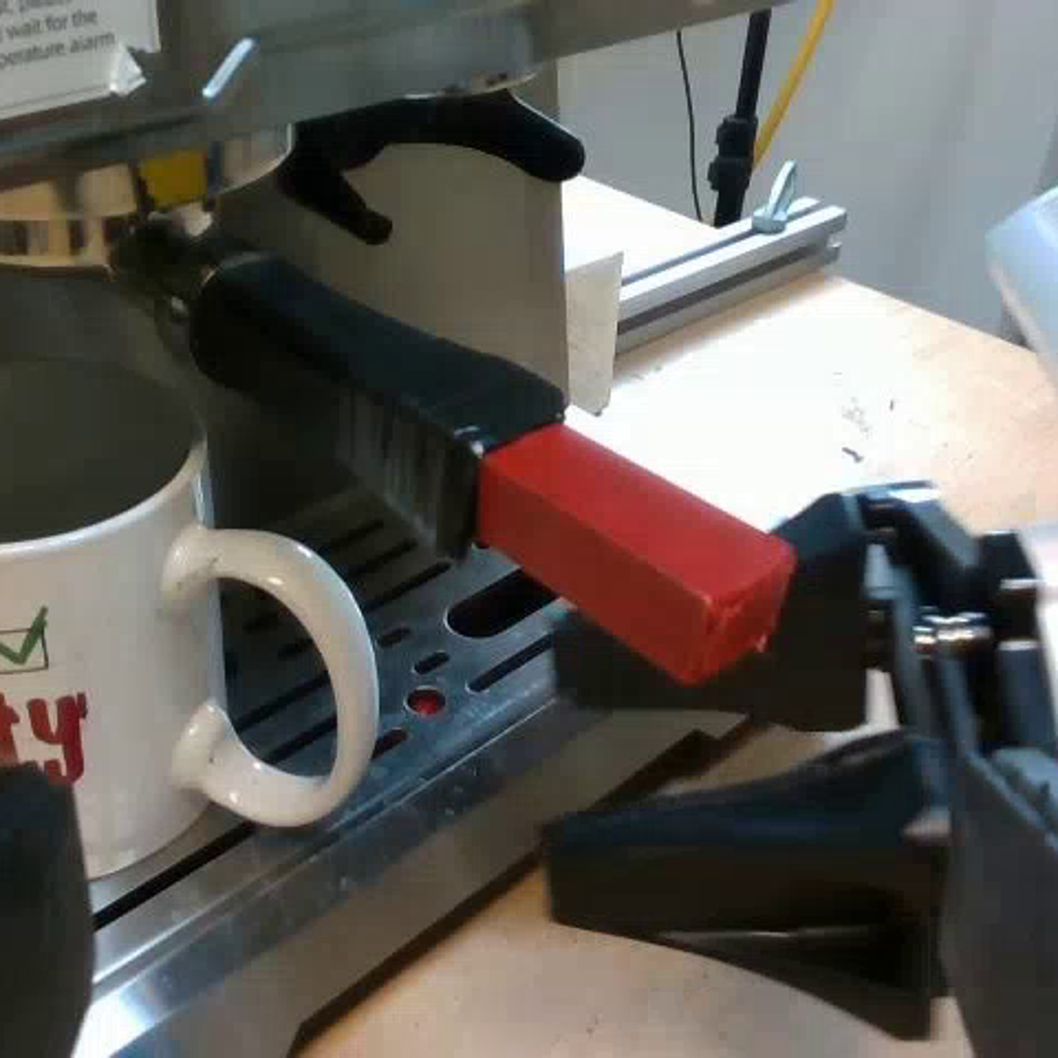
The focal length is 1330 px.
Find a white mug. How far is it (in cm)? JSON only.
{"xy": [23, 563], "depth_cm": 25.2}
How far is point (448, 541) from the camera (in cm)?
21.0
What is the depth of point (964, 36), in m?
1.341
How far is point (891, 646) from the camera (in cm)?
26.3
